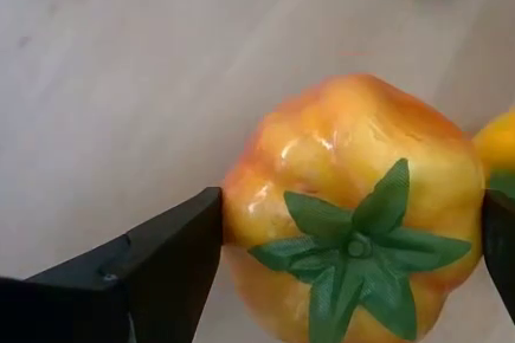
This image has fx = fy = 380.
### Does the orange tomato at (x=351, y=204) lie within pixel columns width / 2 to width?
yes

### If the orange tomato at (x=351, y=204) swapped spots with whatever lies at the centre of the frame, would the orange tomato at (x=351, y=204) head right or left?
left

